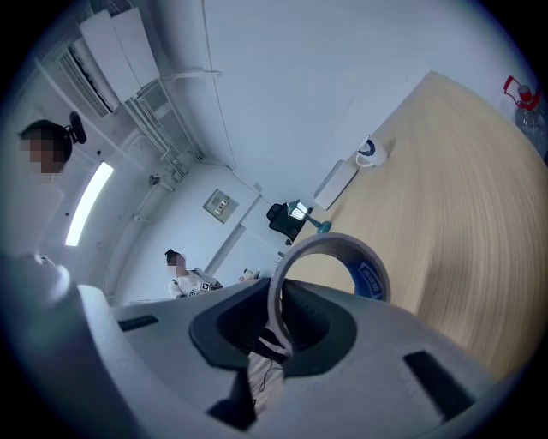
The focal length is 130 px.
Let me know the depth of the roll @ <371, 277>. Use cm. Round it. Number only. 10
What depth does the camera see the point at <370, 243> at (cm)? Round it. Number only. 23
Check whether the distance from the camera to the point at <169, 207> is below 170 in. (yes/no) yes
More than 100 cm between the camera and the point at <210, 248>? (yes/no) yes
